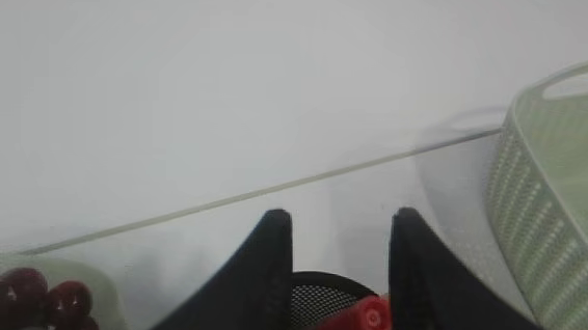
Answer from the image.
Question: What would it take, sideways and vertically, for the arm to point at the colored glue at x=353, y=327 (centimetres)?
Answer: That's 0.4 cm right and 4.8 cm down.

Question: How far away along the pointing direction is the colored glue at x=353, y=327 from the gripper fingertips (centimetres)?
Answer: Looks like 2.4 cm.

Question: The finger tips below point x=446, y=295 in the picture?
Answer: No.

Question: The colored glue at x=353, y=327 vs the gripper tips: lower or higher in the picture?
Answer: In the picture, the colored glue at x=353, y=327 appears lower than the gripper tips.

